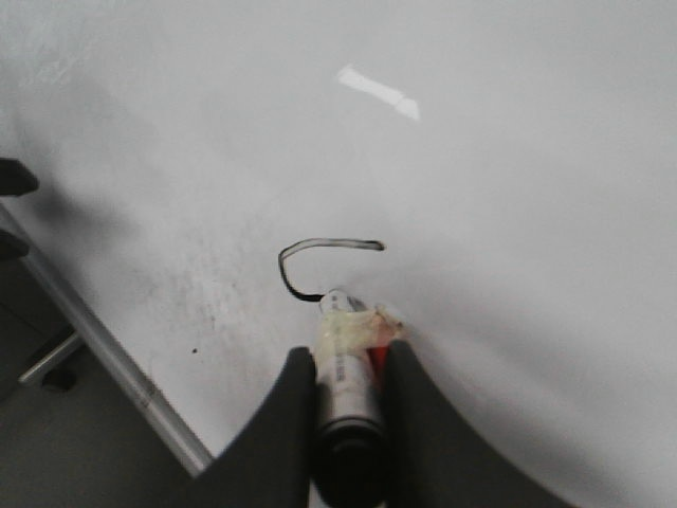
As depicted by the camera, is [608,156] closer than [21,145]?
Yes

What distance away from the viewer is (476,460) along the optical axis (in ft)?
0.228

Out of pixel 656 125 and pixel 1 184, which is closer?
pixel 656 125

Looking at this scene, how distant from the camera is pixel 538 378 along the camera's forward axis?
17.8 cm

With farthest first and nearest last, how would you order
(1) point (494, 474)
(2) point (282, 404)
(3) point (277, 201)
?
(3) point (277, 201)
(2) point (282, 404)
(1) point (494, 474)

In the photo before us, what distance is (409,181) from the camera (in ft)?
0.640

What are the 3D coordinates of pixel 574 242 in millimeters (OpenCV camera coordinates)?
(74, 0, 165)

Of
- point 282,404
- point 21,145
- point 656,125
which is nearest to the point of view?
point 282,404

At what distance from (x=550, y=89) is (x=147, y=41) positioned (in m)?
0.206

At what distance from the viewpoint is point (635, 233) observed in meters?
0.155

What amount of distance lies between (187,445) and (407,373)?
9.39 inches

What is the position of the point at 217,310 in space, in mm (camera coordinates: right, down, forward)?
(-65, 35, 269)

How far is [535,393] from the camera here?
179mm

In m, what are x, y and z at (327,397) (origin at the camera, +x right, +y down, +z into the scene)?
(-0.003, 0.030, 0.101)

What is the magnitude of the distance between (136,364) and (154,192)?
0.111m

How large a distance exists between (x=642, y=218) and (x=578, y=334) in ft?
0.137

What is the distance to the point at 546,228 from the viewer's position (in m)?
0.169

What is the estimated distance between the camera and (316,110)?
0.215m

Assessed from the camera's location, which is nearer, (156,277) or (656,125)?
(656,125)

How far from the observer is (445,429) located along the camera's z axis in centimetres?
7.8

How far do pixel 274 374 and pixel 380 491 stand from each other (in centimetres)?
16.6

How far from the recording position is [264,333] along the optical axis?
252 mm

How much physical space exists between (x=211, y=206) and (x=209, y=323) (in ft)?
0.204
